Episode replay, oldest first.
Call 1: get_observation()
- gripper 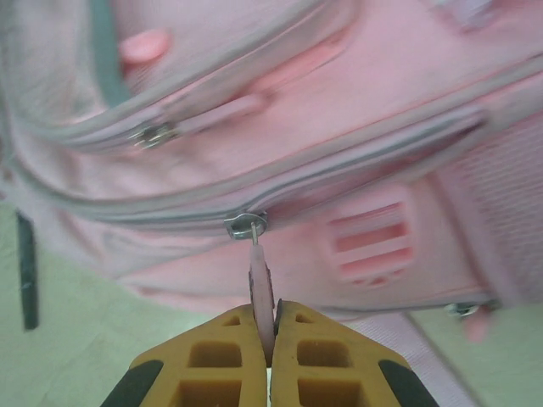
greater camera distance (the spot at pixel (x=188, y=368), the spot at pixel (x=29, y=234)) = The spot at pixel (x=29, y=234).
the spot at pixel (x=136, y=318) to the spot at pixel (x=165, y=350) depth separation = 16.7 centimeters.
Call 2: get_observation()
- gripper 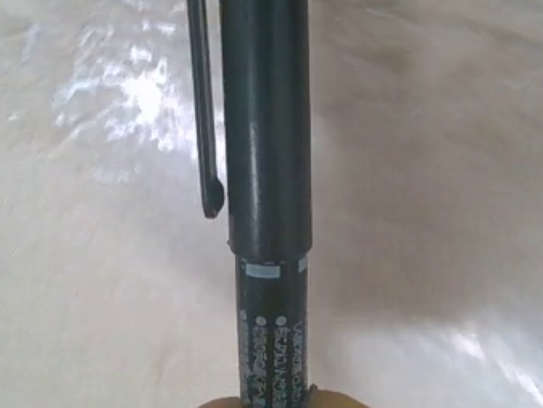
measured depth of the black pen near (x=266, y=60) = 6.8 centimeters.
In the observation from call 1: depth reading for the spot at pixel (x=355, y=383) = 5.8 centimeters.
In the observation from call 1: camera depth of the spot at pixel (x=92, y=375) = 24.1 centimeters.
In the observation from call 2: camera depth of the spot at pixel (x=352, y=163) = 10.0 centimeters.
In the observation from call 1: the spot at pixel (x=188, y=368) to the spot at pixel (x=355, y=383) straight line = 3.0 centimeters.
